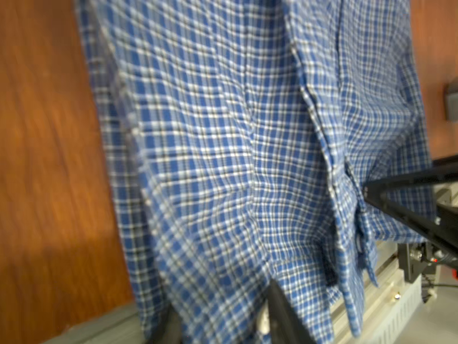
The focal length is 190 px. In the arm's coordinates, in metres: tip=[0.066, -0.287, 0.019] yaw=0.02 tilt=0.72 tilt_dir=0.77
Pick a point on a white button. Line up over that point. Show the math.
White button: pixel (262, 321)
Going straight down, the gripper lands at: (229, 288)
Gap right in the picture ≈ 0.007 m
Gap up in the picture ≈ -0.009 m
Picture right, in the arm's axes = (cos(yaw), sin(yaw)) = (cos(0.02), sin(0.02)) = (1.000, 0.020)
Picture up, in the arm's axes = (-sin(yaw), cos(yaw)) = (-0.020, 1.000)
Move = gap right × picture right + gap up × picture up = 0.007 × (1.000, 0.020) + (-0.009) × (-0.020, 1.000) = (0.007, -0.009) m
New position = tip + move = (0.066, -0.287) + (0.007, -0.009) = (0.073, -0.296) m
Distance to move = √(0.007² + (-0.009)²) = 0.011 m
Lined up before the move (within 0.02 m)? 0.011 < 0.02, so yes
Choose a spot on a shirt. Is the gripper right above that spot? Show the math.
Shirt: pixel (259, 103)
Going straight down, the gripper lands at: (229, 288)
Gap right in the picture ≈ 0.017 m
Gap up in the picture ≈ 0.087 m
Picture right, in the arm's axes = (cos(yaw), sin(yaw)) = (cos(0.02), sin(0.02)) = (1.000, 0.020)
Picture up, in the arm's axes = (-sin(yaw), cos(yaw)) = (-0.020, 1.000)
Move = gap right × picture right + gap up × picture up = 0.017 × (1.000, 0.020) + 0.087 × (-0.020, 1.000) = (0.015, 0.087) m
New position = tip + move = (0.066, -0.287) + (0.015, 0.087) = (0.081, -0.200) m
Distance to move = √(0.015² + 0.087²) = 0.088 m
Lined up (within 0.02 m)? 0.088 ≥ 0.02, so no
